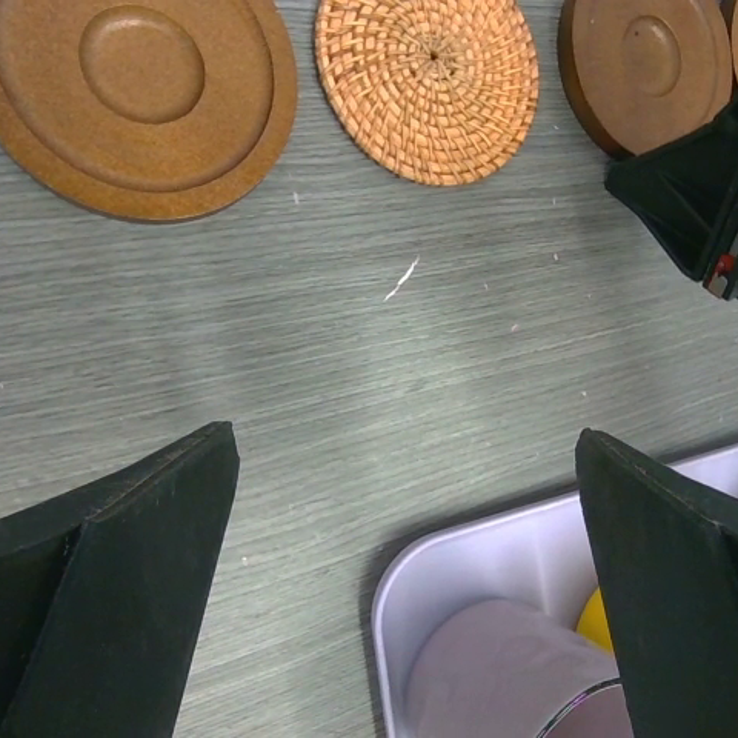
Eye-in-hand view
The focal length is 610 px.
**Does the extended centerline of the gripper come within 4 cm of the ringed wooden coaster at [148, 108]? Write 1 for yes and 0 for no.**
0

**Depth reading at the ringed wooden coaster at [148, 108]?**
Roughly 21.3 cm.

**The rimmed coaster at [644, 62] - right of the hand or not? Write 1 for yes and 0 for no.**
1

